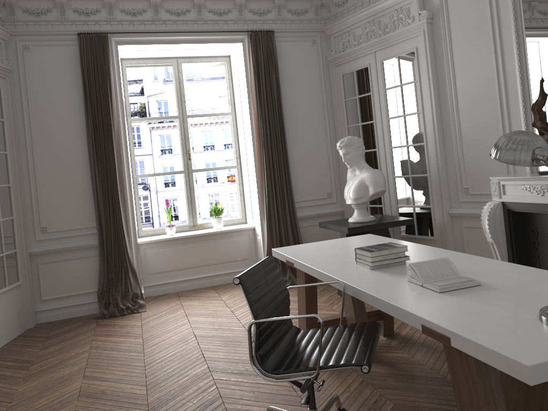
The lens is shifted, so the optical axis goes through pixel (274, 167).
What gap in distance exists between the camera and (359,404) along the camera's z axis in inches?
107

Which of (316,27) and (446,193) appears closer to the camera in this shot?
(446,193)

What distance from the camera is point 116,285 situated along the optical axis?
5228mm

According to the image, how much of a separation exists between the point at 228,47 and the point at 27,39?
2329 millimetres

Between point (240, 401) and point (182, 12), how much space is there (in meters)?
4.37

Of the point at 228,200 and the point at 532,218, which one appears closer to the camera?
the point at 532,218

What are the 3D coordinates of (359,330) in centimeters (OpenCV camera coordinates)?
(42, 81, 233)

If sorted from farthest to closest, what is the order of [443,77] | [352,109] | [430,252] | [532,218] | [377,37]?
[352,109], [377,37], [443,77], [532,218], [430,252]

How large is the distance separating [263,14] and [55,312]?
4.24 meters

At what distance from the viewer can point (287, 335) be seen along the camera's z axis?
2441 millimetres

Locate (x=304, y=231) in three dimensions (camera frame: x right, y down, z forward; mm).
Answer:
(386, 828, 6033)

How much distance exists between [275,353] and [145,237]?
13.9 ft

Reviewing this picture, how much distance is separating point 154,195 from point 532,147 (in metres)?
7.88

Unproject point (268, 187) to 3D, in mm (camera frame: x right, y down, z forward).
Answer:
(-62, 251, 5795)

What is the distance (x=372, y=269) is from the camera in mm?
2772

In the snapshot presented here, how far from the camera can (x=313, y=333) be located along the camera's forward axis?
2.46 m

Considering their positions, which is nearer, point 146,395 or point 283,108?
point 146,395

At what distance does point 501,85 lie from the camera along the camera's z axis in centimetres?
428

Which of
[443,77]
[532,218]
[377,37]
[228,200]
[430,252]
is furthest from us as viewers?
[228,200]

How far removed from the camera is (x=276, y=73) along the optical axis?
5886 mm

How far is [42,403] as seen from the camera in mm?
3136

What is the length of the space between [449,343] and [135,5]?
200 inches

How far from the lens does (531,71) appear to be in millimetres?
3950
